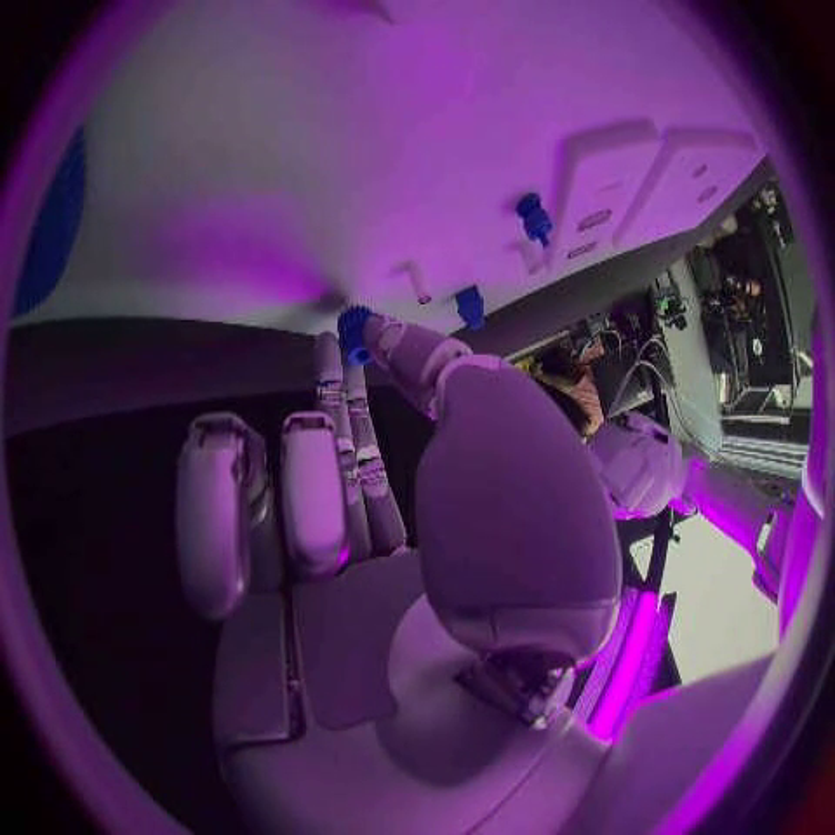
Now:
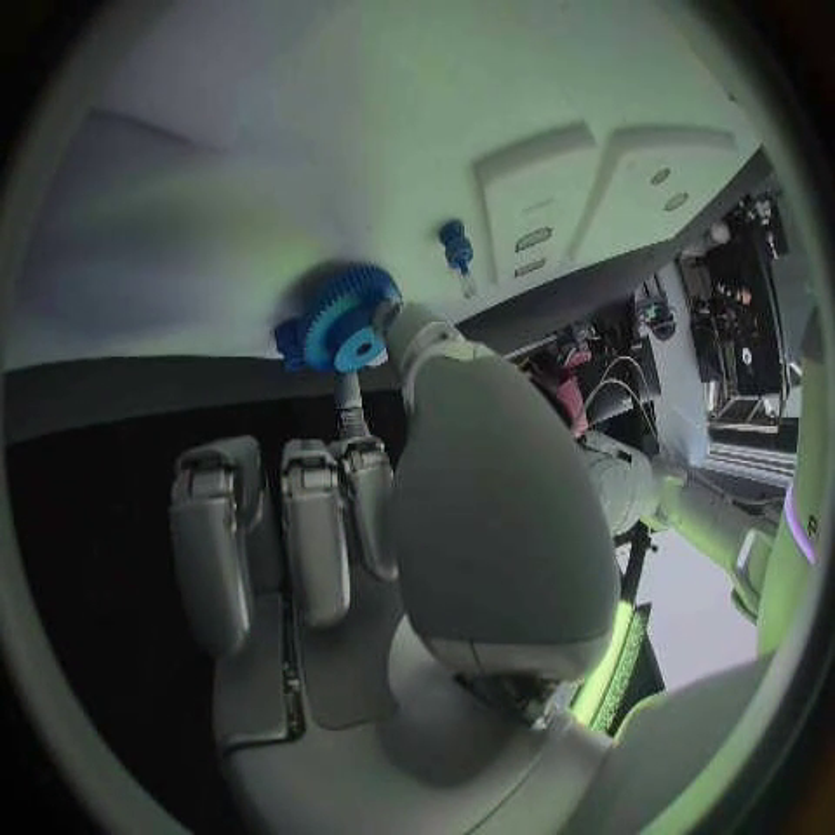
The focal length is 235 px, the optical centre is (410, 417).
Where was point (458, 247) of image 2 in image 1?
[537, 220]
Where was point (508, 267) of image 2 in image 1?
[567, 247]
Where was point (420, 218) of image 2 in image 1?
[511, 184]
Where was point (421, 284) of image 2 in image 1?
[487, 259]
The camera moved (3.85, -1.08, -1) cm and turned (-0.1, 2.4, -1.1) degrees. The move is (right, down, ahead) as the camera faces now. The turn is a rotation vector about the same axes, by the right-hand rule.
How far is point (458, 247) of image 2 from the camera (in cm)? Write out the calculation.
In image 1: (537, 220)
Lens distortion: too large to triangulate
Estimated depth: about 10.2 cm
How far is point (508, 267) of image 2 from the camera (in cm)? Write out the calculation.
In image 1: (567, 247)
Lens distortion: too large to triangulate
Estimated depth: about 14.0 cm
